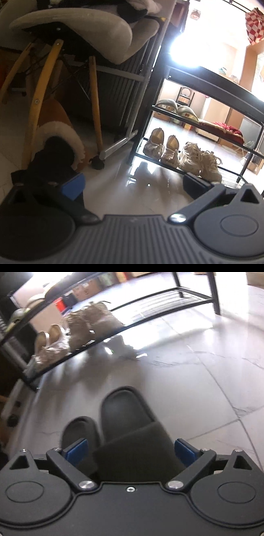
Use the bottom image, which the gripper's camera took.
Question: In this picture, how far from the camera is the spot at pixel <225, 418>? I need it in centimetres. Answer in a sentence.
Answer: The camera is 21.8 centimetres from the spot at pixel <225, 418>.

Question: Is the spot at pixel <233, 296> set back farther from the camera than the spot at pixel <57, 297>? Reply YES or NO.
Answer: YES

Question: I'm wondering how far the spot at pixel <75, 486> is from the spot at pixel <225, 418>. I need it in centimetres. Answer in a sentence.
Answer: I'd say 24.3 centimetres.

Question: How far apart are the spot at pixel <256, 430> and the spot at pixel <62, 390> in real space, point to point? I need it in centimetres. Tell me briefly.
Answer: Straight line: 50.8 centimetres.

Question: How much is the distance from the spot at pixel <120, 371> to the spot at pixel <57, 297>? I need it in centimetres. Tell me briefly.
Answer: approx 29.6 centimetres

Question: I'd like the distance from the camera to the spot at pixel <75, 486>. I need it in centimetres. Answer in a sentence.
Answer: I'd estimate 5.4 centimetres.

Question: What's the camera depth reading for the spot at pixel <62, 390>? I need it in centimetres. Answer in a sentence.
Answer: The camera is 45.0 centimetres from the spot at pixel <62, 390>.

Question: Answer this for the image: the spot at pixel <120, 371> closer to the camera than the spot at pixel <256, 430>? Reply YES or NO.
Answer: NO

